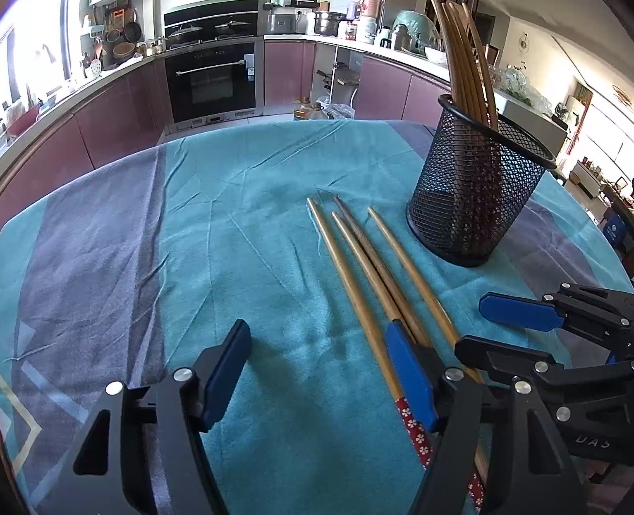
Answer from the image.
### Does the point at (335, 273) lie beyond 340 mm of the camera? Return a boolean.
false

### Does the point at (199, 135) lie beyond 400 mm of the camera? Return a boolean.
false

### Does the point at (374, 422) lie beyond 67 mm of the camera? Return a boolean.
true

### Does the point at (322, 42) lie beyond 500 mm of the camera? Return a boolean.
true

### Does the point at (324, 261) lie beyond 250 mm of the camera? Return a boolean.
false

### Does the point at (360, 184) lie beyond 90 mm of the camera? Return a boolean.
true

